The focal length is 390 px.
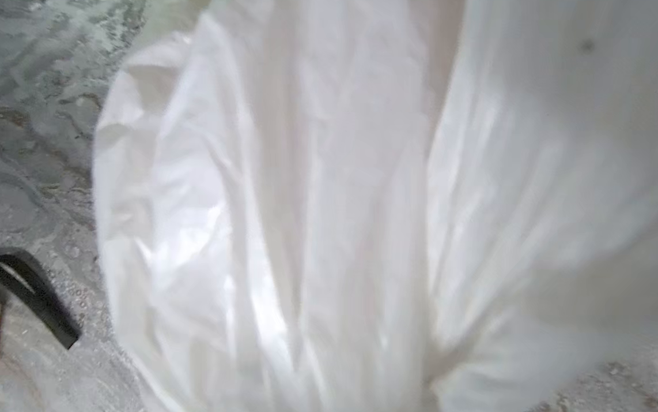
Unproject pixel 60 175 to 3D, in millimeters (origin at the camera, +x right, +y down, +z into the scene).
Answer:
(-168, -18, 246)

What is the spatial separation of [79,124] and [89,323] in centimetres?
11.6

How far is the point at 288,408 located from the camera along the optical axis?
0.075 m

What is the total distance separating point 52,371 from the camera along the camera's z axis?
0.249 meters

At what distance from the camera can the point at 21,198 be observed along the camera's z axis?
0.819ft

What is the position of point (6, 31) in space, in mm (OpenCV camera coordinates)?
(-204, -104, 249)

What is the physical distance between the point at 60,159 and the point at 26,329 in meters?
0.104

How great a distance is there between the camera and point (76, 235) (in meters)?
0.245

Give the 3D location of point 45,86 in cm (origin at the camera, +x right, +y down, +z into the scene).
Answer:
(-17.8, -7.0, 24.6)

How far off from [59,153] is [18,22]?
82mm

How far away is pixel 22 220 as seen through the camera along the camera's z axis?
0.819 feet

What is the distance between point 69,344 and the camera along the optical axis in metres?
0.240

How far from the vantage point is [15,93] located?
9.79 inches

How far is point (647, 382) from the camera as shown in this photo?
203 mm

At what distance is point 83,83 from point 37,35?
0.043 meters

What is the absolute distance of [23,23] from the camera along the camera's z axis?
247 mm
